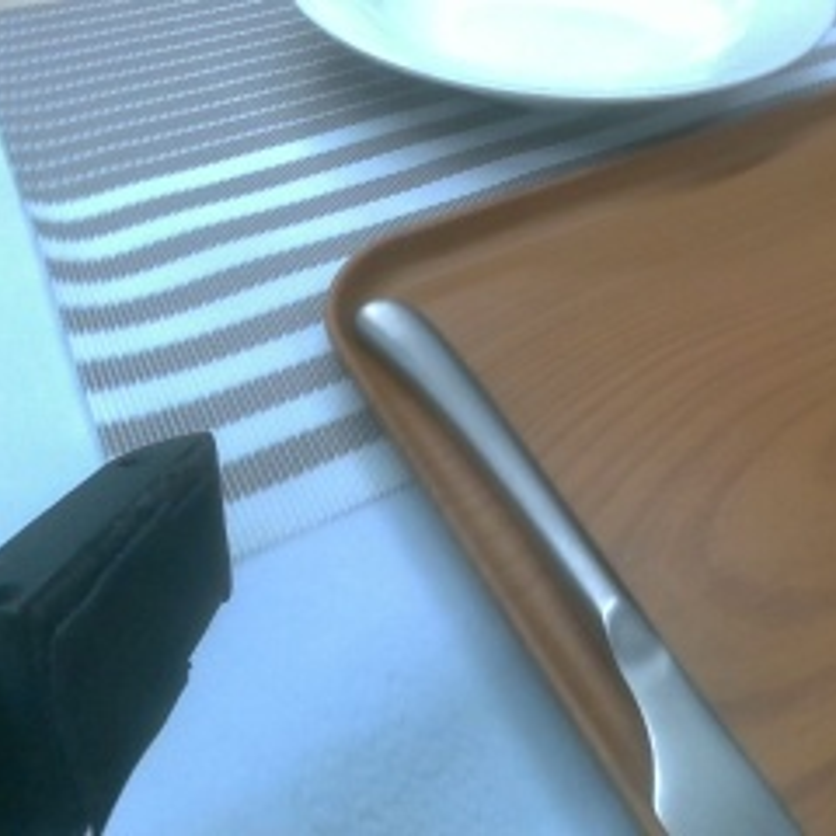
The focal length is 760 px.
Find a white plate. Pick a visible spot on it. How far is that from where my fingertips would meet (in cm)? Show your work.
Where the fingertips would meet: at (545, 468), depth ≈ 11.4 cm
White plate: at (559, 50), depth ≈ 30.5 cm
Ahead = object depth - fingertip depth = 30.5 - 11.4 = 19.1 cm
Right of the fingertips ≈ 2.2 cm
Down from the fingertips ≈ -15.6 cm
Distance = sqrt(ahead^2 + right^2 + down^2) = sqrt(19.1^2 + 2.2^2 + (-15.6)^2) = 24.8 cm
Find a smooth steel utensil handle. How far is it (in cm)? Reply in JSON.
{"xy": [712, 795], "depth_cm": 14.0}
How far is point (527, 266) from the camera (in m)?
0.226
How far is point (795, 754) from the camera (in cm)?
14.6
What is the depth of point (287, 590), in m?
0.165
